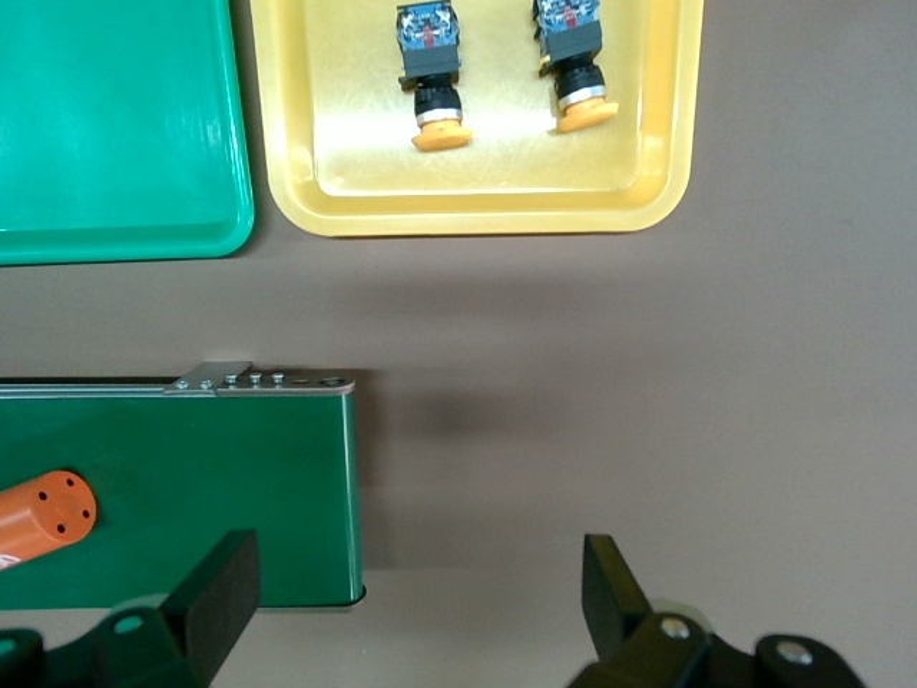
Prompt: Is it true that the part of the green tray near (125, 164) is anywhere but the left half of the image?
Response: no

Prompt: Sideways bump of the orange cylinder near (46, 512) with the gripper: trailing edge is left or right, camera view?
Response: right

